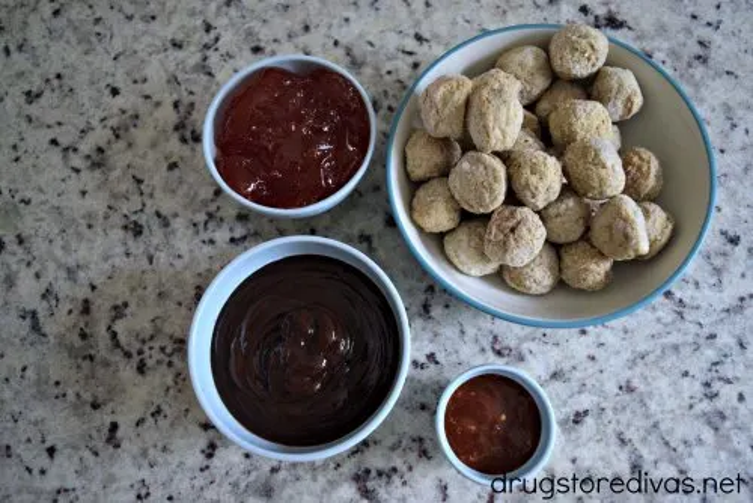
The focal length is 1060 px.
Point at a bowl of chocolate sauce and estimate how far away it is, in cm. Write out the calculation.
Position in the image: (298, 348)
Edge pixels: (237, 443), (362, 253)
Span in pixels = sqrt((362 - 237)**2 + (443 - 253)**2) = 227 px
Real span ~ 11.2 cm
Distance from the camera = focal length * real span / span in pixels = 1060 * 11.2 / 227 = 52.3 cm
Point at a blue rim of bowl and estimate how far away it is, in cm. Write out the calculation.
Position in the image: (535, 320)
Edge pixels: (387, 160), (710, 223)
Span in pixels = sqrt((710 - 387)**2 + (223 - 160)**2) = 329 px
Real span ~ 16.2 cm
Distance from the camera = focal length * real span / span in pixels = 1060 * 16.2 / 329 = 52.2 cm
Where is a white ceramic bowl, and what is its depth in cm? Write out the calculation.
Position in the image: (643, 130)
Edge pixels: (387, 184), (713, 193)
Span in pixels = sqrt((713 - 387)**2 + (193 - 184)**2) = 326 px
Real span ~ 16.6 cm
Distance from the camera = focal length * real span / span in pixels = 1060 * 16.6 / 326 = 54.0 cm
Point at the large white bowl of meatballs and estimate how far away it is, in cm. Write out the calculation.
Position in the image: (550, 175)
Edge pixels: (390, 133), (710, 217)
Span in pixels = sqrt((710 - 390)**2 + (217 - 133)**2) = 331 px
Real span ~ 16.7 cm
Distance from the camera = focal length * real span / span in pixels = 1060 * 16.7 / 331 = 53.5 cm
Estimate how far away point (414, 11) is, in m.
0.60
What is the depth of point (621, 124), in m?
0.57
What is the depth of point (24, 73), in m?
0.60
